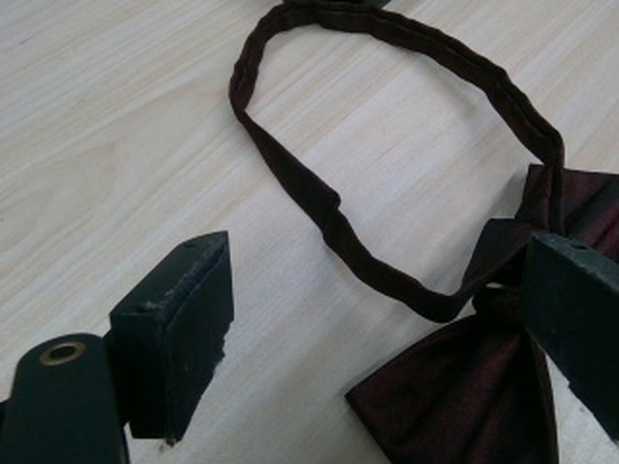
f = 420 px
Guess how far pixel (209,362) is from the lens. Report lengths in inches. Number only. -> 3.4
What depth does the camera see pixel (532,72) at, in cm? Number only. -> 18.4
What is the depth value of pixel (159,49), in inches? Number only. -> 8.3
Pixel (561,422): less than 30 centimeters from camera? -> Yes
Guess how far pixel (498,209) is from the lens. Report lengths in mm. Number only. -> 153
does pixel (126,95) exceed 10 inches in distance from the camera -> No
